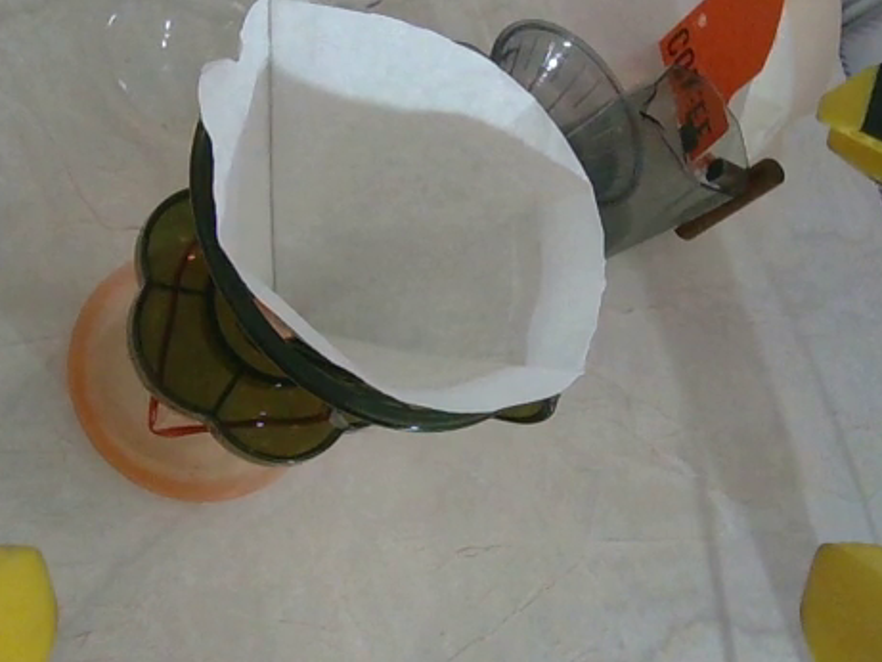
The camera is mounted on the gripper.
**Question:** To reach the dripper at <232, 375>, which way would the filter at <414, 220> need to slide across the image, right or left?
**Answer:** left

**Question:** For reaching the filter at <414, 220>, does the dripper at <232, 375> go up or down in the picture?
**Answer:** up

